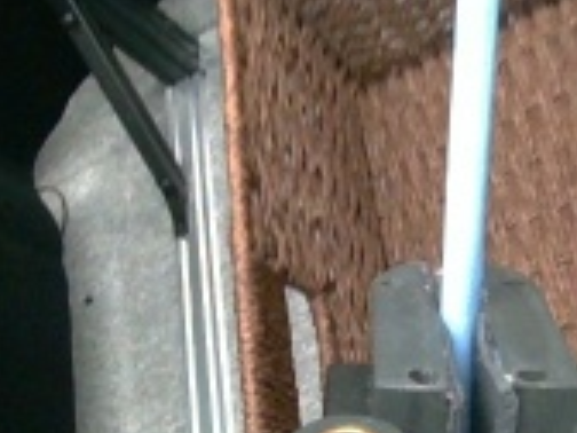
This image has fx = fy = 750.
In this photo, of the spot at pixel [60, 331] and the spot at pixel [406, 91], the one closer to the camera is the spot at pixel [406, 91].
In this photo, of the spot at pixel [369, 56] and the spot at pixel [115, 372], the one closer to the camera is the spot at pixel [369, 56].
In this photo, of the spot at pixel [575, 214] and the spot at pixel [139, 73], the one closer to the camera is the spot at pixel [575, 214].
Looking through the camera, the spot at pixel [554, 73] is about 337 mm away.
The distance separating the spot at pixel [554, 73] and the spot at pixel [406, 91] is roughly 74 mm.
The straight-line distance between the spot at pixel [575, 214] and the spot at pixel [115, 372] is 1090 mm.
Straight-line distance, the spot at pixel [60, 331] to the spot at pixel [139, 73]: 525 mm.
